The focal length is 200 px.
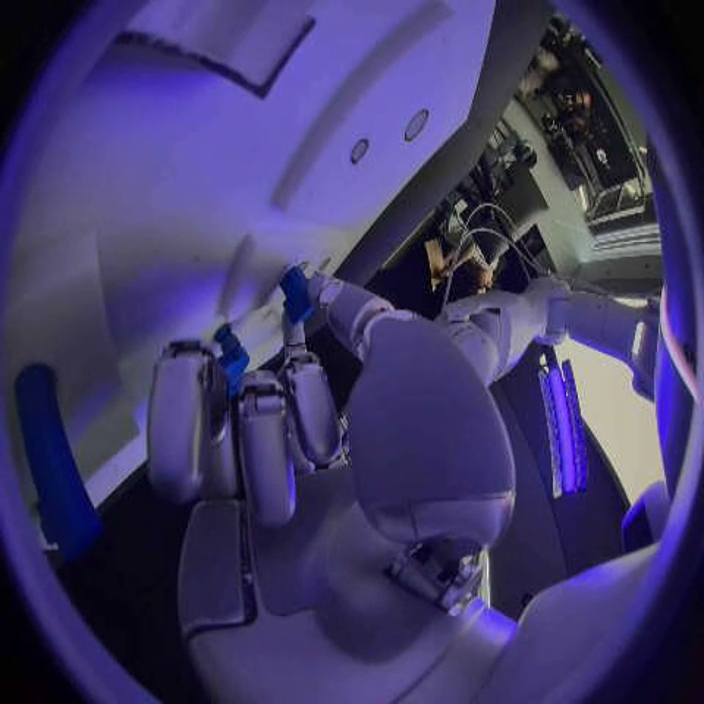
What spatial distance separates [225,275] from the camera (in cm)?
8.9

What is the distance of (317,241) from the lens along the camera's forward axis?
13.4 cm

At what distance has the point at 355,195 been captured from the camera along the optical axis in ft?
0.387

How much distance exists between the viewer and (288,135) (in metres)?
0.056

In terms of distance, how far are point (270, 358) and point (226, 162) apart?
29.2 cm

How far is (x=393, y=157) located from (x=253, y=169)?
0.311 feet

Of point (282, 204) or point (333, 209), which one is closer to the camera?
point (282, 204)

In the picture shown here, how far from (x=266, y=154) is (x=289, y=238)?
0.051 m

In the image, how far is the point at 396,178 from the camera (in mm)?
134

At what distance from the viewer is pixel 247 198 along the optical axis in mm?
66

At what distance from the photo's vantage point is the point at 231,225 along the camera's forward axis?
0.070m

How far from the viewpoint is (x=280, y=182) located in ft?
0.237

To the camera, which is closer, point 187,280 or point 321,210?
point 187,280

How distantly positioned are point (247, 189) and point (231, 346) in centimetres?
9.1

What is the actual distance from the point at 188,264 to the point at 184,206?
0.024 metres

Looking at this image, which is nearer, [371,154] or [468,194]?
[371,154]

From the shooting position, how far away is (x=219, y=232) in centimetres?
6.8

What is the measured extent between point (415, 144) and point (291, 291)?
123mm

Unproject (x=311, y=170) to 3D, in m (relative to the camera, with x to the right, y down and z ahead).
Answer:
(-0.015, -0.064, 0.073)

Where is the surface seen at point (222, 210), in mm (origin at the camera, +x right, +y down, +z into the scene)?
(-48, -44, 61)

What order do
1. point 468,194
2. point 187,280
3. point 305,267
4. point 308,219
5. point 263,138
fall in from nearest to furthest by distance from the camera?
1. point 263,138
2. point 187,280
3. point 308,219
4. point 305,267
5. point 468,194

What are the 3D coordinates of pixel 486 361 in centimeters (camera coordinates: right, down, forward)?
(16.4, 0.8, 19.9)

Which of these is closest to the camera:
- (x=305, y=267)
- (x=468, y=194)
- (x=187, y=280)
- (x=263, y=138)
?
(x=263, y=138)
